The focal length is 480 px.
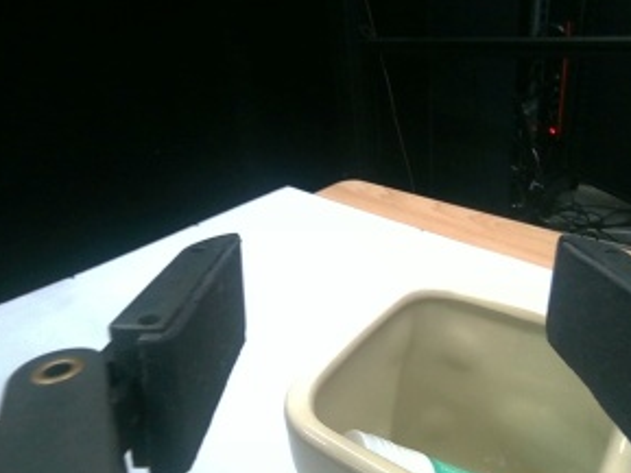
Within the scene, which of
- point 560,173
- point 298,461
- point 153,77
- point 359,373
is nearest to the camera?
point 298,461

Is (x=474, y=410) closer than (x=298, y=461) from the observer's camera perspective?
No

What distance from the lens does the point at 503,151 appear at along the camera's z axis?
1534 mm

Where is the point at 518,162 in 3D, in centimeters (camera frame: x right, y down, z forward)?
(76.6, -28.0, 173.9)

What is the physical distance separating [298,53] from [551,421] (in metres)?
1.367

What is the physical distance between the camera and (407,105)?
4.658 ft

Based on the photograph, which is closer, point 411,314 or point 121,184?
point 411,314

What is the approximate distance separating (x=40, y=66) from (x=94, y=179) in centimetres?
25.5

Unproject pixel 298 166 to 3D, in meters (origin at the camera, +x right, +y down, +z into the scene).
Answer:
(-0.052, -0.218, 1.484)

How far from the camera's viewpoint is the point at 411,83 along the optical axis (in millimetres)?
1376

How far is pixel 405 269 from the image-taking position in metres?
0.389

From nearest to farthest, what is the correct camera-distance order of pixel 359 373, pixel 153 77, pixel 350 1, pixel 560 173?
pixel 359 373
pixel 153 77
pixel 350 1
pixel 560 173

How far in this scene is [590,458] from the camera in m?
0.144

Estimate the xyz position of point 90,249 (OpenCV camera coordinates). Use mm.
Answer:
(-529, 31, 1152)

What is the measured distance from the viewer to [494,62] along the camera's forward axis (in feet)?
4.561

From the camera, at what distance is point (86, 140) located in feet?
3.556

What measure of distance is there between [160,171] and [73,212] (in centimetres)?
22.1

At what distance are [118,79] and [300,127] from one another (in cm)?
53.4

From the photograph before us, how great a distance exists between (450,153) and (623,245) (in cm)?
75.7

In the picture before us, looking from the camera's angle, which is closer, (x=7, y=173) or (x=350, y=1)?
(x=7, y=173)

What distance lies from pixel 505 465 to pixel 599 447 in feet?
0.158

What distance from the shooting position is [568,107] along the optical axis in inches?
74.14

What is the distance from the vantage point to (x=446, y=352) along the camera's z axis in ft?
0.577
